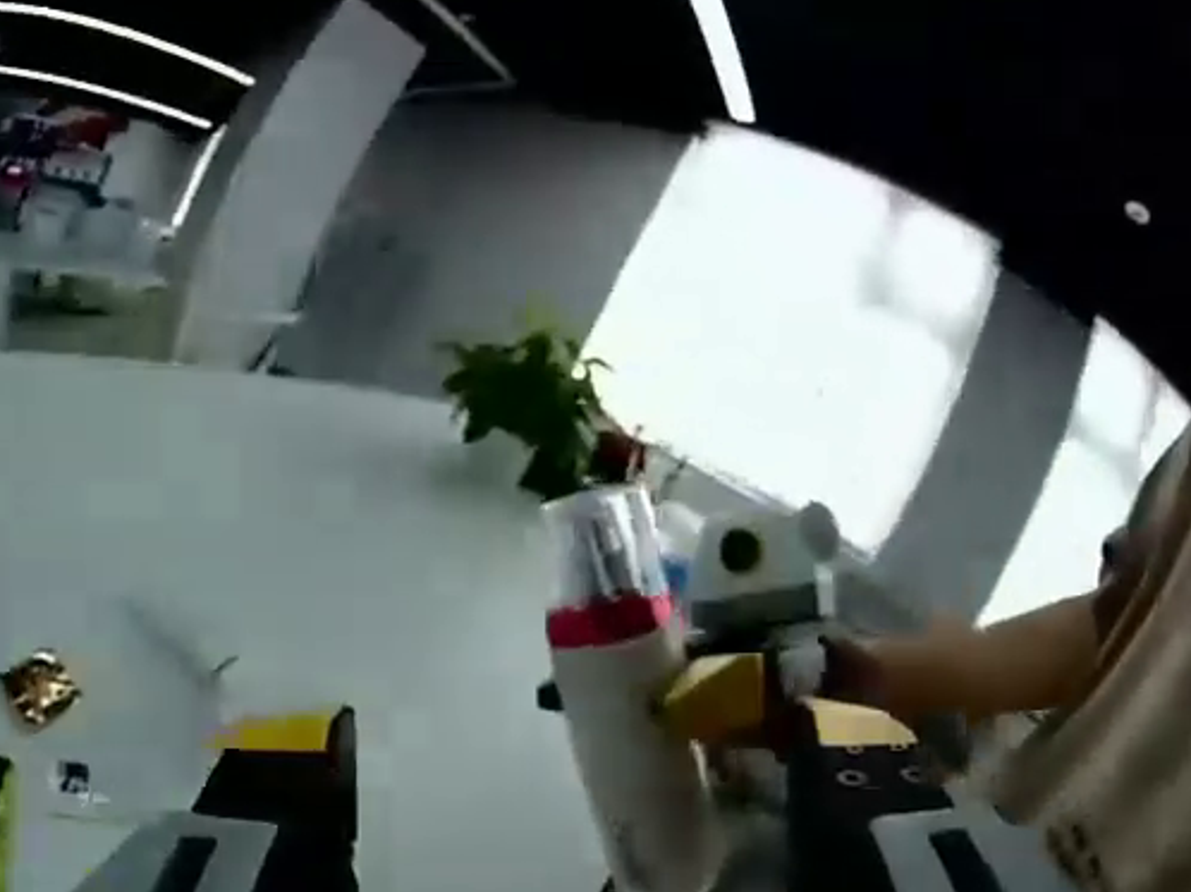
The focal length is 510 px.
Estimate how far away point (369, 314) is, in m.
2.969
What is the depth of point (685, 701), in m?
0.144
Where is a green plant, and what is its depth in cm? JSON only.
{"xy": [532, 390], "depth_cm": 102.7}
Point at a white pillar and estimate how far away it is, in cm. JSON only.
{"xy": [245, 266], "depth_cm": 215.7}
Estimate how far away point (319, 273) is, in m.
3.111
